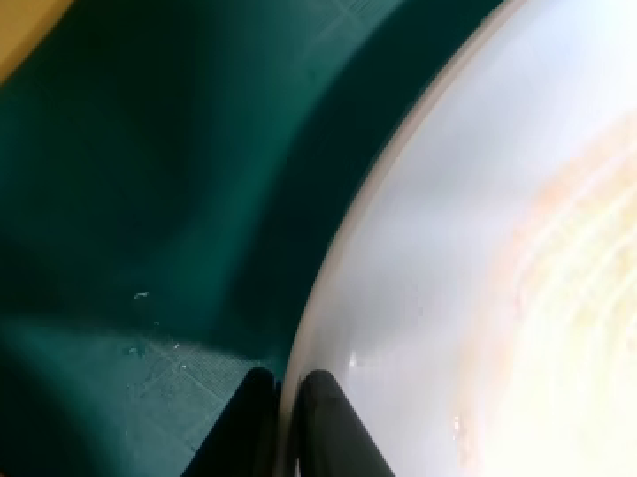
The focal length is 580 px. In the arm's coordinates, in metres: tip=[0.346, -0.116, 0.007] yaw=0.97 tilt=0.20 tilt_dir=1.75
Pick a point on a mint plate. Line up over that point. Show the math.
Mint plate: at (606, 230)
Spot straight below the gripper: (275, 360)
Offset right in the image: about 0.061 m
Offset up in the image: about 0.024 m
Image right, in the arm's axes = (cos(yaw), sin(yaw)) = (cos(0.97), sin(0.97)) = (0.565, 0.825)
Image up, in the arm's axes = (-sin(yaw), cos(yaw)) = (-0.825, 0.565)
Move = offset right * image right + offset up * image up = 0.061 * (0.565, 0.825) + 0.024 * (-0.825, 0.565) = (0.015, 0.064) m
Target = tip + move = (0.346, -0.116) + (0.015, 0.064) = (0.361, -0.052) m
Length of the move = sqrt(0.015^2 + 0.064^2) = 0.066 m
Lined up already (within 0.02 m)? 0.066 >= 0.02, so no
